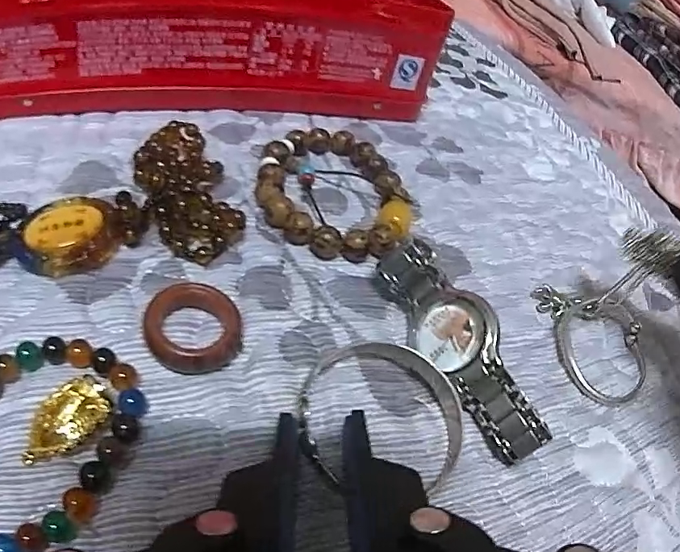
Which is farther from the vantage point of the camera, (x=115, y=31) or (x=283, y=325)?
(x=115, y=31)

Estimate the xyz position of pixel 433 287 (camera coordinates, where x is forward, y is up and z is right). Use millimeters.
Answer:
(165, -4, 31)

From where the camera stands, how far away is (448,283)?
18.2 cm

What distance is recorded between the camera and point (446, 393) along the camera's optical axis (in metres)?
0.147

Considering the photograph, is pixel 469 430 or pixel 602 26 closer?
pixel 469 430

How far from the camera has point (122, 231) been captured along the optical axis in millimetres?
159

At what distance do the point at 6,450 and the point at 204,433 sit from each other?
55 mm

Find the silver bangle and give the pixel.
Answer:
(385, 396)

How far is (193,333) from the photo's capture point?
0.460ft

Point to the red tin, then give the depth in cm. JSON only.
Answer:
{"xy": [199, 18], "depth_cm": 19.5}

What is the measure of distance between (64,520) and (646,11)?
1.486 meters

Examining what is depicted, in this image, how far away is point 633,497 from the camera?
0.134m

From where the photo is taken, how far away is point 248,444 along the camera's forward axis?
4.84 inches

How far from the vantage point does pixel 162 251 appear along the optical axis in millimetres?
162

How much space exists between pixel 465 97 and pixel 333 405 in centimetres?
26.0

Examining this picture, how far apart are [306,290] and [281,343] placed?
0.94 inches

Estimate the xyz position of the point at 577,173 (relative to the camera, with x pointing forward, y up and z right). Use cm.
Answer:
(28.9, 6.7, 15.3)

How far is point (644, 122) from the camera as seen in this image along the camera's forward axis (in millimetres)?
859

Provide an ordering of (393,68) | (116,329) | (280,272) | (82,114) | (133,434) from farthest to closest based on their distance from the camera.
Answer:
(393,68) → (82,114) → (280,272) → (116,329) → (133,434)
